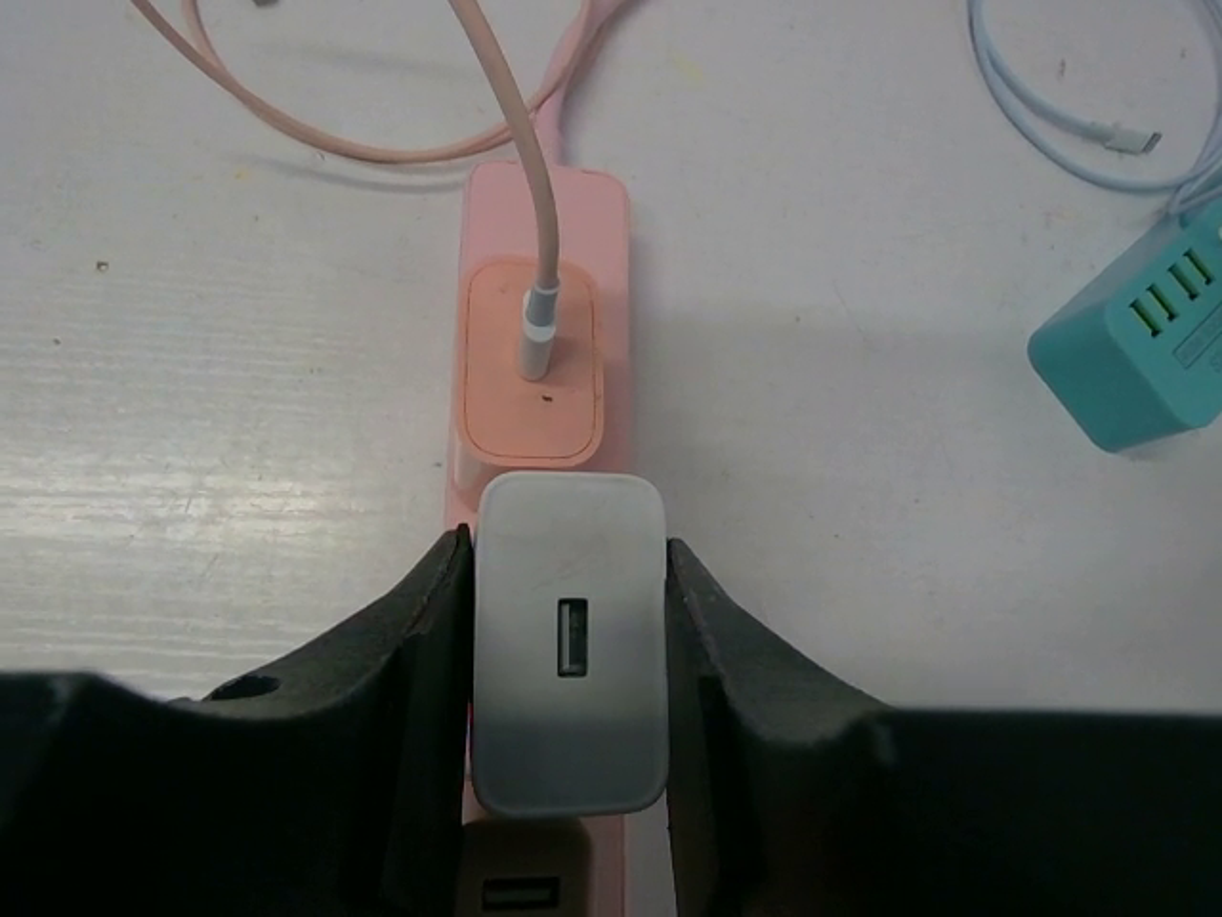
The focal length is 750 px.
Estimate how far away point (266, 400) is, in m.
0.19
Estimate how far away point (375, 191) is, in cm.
20.4
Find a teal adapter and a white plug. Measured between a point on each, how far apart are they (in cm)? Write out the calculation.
Teal adapter: at (1131, 352), depth: about 21.4 cm
White plug: at (569, 736), depth: about 11.1 cm
Difference in the image plane: about 17.3 cm
Depth difference = 21.4 - 11.1 = 10.3 cm
Total distance = sqrt(difference in the image plane^2 + depth difference^2) = sqrt(17.3^2 + 10.3^2) = 20.1 cm
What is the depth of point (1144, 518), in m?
0.23
